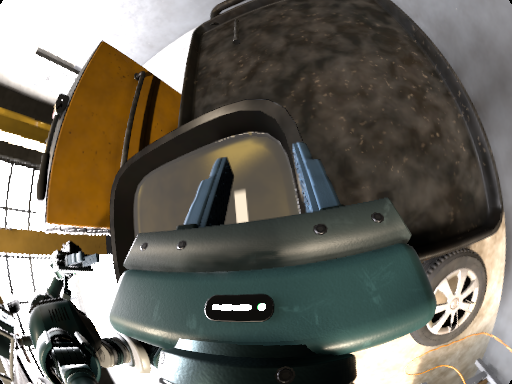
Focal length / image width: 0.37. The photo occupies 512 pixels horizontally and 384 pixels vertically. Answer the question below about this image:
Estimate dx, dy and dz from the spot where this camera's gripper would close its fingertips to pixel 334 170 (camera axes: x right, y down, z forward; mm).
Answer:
(113, -7, 120)

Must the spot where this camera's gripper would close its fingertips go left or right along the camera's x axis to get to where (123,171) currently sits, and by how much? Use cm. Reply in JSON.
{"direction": "left", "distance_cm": 27.3}

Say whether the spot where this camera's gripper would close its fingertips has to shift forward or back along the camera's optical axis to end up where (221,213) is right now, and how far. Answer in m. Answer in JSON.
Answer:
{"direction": "back", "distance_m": 0.035}

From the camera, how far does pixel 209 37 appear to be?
0.46 metres

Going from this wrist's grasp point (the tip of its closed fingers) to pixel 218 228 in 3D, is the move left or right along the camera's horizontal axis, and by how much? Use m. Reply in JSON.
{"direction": "left", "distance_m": 0.019}

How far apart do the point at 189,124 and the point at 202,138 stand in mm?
32

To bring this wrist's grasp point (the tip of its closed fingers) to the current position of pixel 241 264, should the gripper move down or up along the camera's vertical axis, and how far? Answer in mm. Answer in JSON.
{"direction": "down", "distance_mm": 47}

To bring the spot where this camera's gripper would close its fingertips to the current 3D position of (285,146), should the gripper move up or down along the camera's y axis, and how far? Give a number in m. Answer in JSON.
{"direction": "up", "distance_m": 0.030}

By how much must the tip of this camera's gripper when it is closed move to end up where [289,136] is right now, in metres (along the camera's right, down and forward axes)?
(0.031, -0.033, 0.043)

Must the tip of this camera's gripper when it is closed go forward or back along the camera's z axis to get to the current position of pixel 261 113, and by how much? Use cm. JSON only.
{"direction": "forward", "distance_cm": 6.7}

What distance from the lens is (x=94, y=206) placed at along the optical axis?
363mm

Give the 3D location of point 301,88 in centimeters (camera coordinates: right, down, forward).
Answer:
(8.4, -19.0, 31.0)

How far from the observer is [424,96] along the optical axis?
0.702 feet

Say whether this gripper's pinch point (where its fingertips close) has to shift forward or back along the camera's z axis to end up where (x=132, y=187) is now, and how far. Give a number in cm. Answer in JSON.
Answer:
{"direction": "forward", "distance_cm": 20.6}

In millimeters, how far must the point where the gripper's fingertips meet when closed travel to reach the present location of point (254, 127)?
121

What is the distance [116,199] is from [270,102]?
0.36 m

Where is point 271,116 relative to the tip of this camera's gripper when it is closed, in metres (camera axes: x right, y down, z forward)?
(0.013, -0.061, 0.055)

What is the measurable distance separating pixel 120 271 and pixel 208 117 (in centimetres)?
34.2

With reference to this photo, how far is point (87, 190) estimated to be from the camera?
0.35 meters

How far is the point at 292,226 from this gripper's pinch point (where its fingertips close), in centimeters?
9.6
